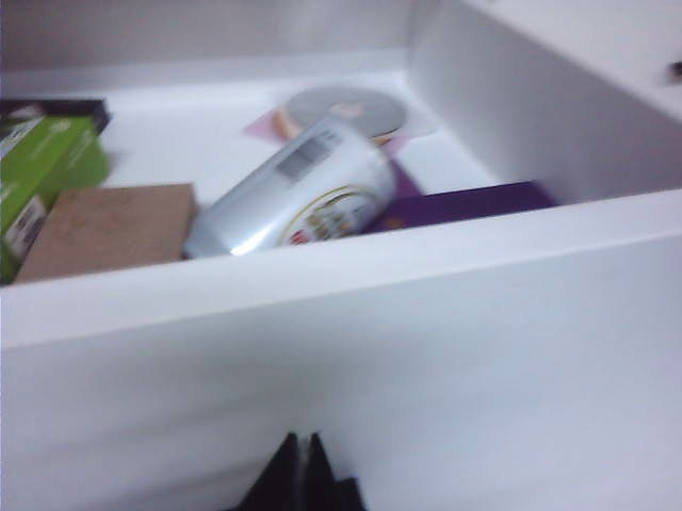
**Question:** So how far is the spot at [92, 483] from the spot at [519, 440] in cm? Round it. Just the number.
**Answer:** 9

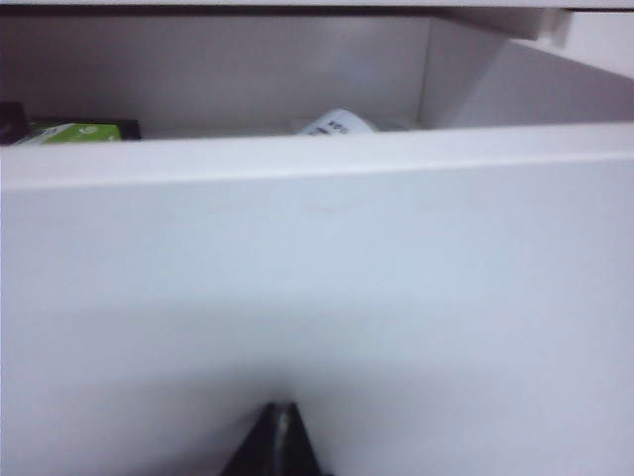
**Question:** So how far is the spot at [569, 228] from the spot at [516, 22] in cm? Round it. Just the number.
**Answer:** 32

